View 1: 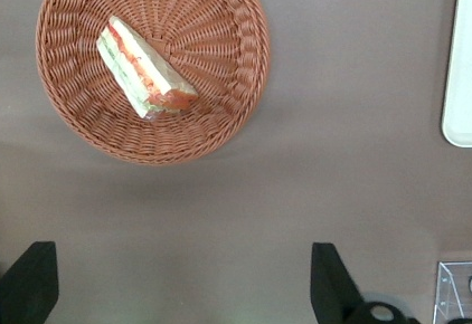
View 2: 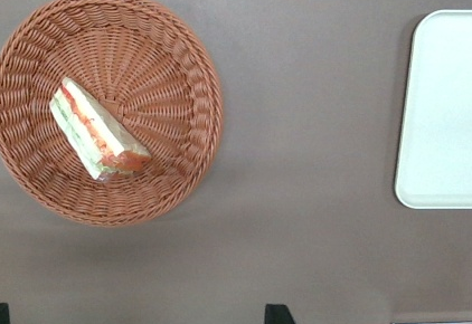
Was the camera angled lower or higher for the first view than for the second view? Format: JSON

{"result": "lower"}

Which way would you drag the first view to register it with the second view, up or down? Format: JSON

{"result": "down"}

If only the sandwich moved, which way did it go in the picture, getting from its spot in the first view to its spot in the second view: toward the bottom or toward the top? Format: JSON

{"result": "toward the bottom"}

